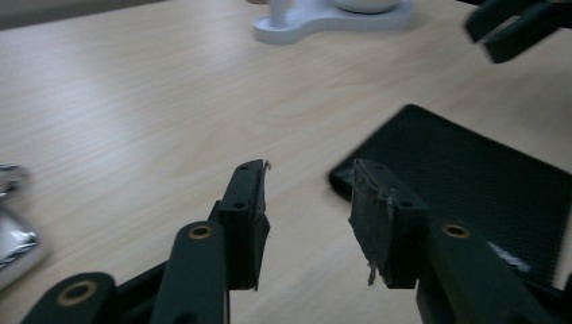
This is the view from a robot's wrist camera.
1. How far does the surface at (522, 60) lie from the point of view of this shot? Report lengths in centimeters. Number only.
31.9
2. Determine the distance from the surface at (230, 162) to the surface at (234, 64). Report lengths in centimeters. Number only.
14.2
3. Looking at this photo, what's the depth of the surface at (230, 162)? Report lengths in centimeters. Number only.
19.6
